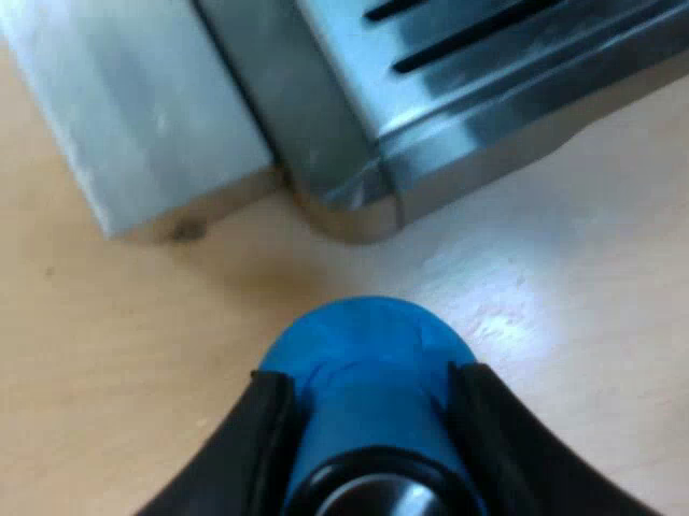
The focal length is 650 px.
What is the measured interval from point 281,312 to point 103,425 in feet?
0.237

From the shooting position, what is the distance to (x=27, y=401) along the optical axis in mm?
227

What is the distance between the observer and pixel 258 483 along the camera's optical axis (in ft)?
0.293

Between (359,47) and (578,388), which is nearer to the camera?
(359,47)

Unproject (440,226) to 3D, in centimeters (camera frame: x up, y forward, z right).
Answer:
(1.7, 23.1, 3.1)

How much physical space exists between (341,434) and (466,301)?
0.153 meters

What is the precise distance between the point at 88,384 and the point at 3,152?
0.086 metres

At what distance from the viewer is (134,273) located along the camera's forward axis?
22.8 centimetres

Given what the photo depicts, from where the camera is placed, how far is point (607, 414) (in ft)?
0.758

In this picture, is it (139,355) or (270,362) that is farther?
(139,355)

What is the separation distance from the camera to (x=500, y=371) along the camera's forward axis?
9.08 inches

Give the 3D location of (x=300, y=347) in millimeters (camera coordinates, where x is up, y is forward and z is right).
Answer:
(-14, 127, -10)

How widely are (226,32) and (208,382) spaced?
0.380ft

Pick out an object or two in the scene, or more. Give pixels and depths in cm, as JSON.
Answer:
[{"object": "espresso machine", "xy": [451, 97], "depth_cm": 17.4}, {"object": "pale wood tabletop", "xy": [108, 354], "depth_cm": 22.7}]

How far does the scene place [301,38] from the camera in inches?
6.90

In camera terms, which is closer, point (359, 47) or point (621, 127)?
point (359, 47)

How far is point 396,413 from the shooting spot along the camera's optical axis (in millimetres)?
92

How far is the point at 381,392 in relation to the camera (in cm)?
10.1
